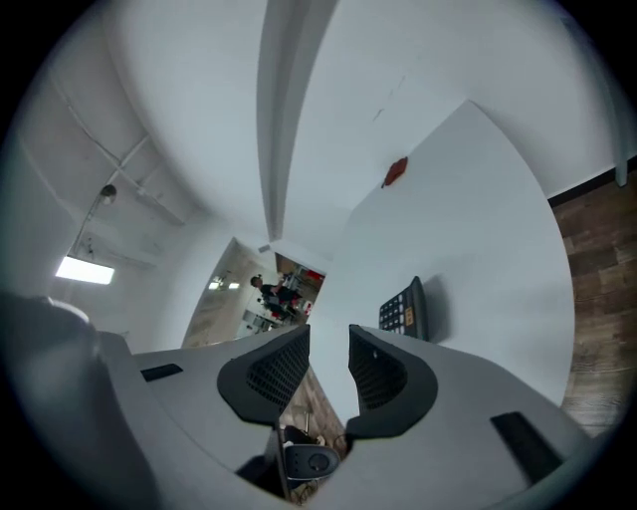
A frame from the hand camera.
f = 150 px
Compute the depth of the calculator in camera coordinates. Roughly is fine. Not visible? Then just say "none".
0.20m
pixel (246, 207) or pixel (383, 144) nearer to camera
pixel (383, 144)
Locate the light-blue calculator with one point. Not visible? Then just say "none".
none
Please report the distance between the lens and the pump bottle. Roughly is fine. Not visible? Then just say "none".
none
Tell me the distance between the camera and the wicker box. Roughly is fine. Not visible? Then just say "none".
none
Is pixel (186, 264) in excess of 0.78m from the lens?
yes
